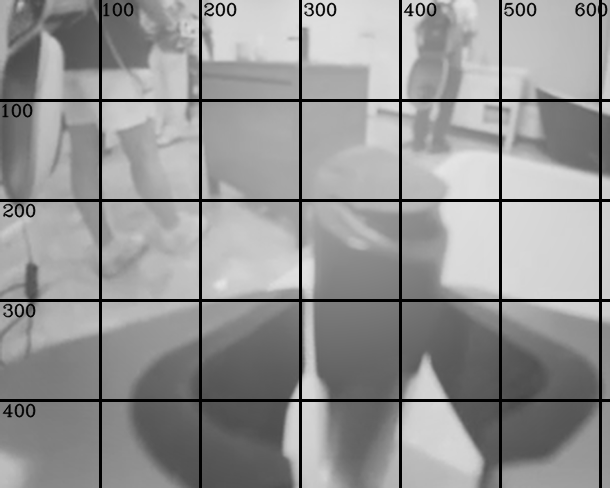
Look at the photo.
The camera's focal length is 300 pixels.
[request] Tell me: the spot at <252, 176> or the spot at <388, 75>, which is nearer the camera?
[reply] The spot at <252, 176>.
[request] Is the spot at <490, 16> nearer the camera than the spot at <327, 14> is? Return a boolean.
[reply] True
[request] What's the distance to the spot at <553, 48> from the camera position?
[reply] 1.90 m.
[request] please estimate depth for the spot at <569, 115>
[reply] 1.69 m.
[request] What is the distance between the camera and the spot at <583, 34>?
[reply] 1.61 m.
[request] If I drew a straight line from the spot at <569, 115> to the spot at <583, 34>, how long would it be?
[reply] 1.11 m.
